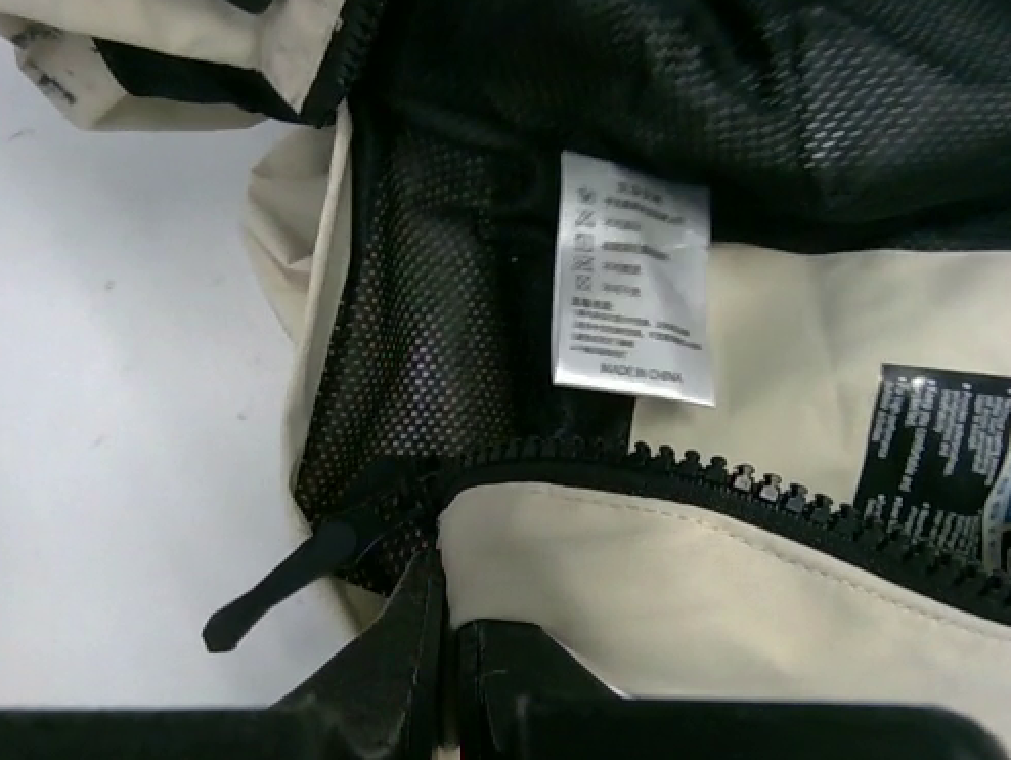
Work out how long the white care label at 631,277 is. 5.3 centimetres
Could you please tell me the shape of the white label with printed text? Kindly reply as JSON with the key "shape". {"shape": "rectangular"}
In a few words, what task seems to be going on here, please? Handling a zippered garment
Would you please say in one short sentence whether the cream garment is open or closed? The cream garment is open, showing its lining.
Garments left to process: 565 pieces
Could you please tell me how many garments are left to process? 565 pieces
